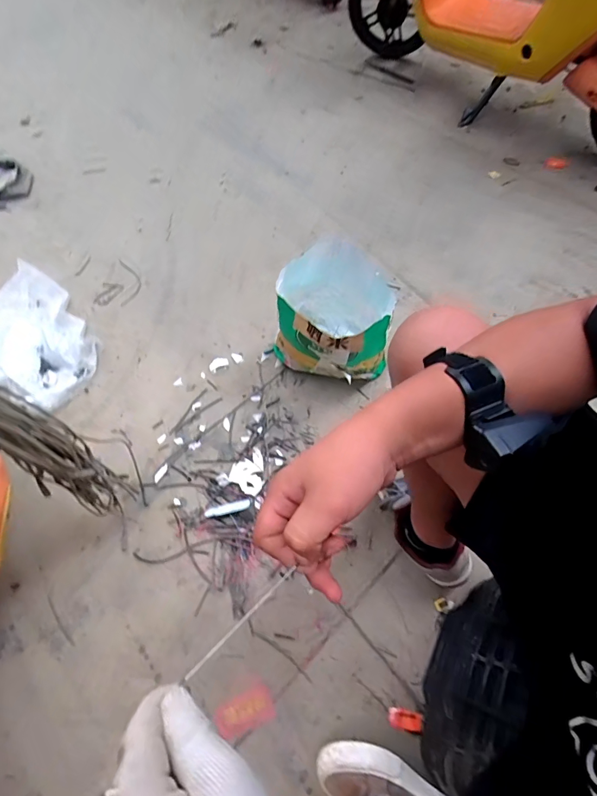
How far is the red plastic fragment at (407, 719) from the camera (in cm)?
65.2
